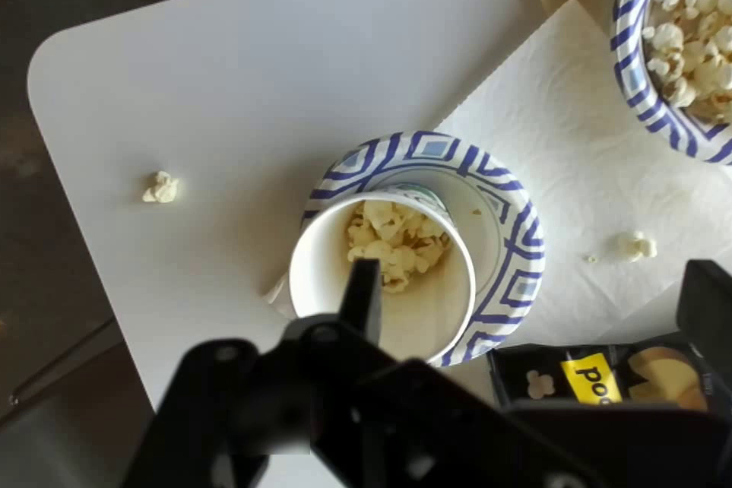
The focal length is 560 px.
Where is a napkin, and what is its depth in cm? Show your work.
Pixel: (611, 185)
Endpoints: (474, 91), (653, 297)
Apparent span = √((653 - 474)² + (297 - 91)²) = 273 px
Real span ≈ 18.1 cm
Depth = focal length × real span / apparent span = 560 × 18.1 / 273 = 37.1 cm
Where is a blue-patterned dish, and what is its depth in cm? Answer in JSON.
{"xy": [425, 158], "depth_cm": 33.1}
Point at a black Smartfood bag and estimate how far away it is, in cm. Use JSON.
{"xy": [651, 371], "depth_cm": 35.3}
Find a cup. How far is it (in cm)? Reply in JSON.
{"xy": [425, 316], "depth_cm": 33.0}
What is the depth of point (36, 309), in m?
1.332
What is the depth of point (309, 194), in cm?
37.7
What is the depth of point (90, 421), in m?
0.795
